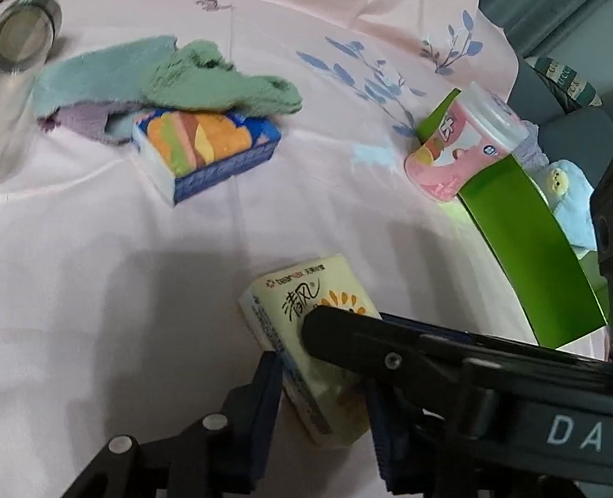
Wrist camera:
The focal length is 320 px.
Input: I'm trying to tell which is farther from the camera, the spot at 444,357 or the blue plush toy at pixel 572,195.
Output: the blue plush toy at pixel 572,195
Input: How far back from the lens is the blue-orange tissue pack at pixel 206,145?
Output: around 0.150 m
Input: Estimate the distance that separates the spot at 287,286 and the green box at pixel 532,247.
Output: around 0.234 m
